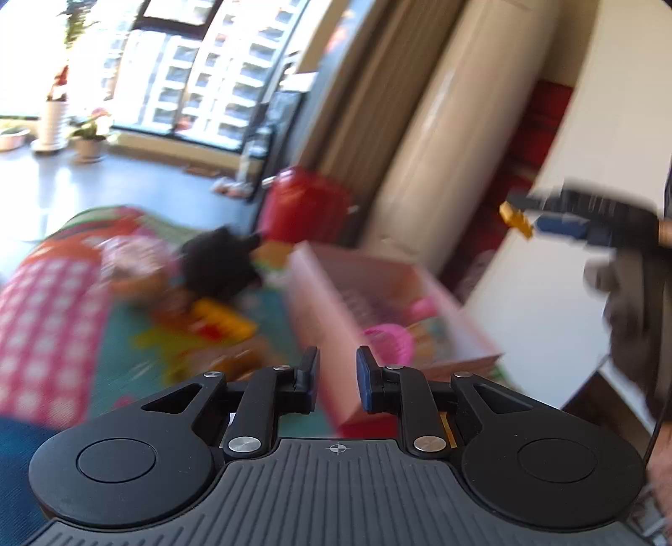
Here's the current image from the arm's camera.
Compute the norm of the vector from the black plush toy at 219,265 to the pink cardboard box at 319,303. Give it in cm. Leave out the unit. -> 9.9
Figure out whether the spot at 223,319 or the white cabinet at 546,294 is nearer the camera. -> spot at 223,319
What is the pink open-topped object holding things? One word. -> Box
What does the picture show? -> A black gripper points toward a colourful cloth with assorted items and an open container on it, in a bright room with large windows, while another gripper holds a small orange-yellow object at the right.
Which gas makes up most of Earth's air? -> Nitrogen
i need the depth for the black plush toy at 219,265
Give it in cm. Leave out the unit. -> 27.5
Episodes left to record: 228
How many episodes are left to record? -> There are 228 episodes left to record.
